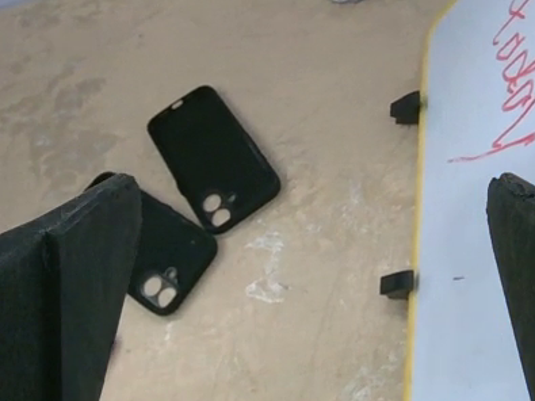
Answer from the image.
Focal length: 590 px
What would you say the width of the black phone case at <226, 178> is?
=> 0.076m, roughly.
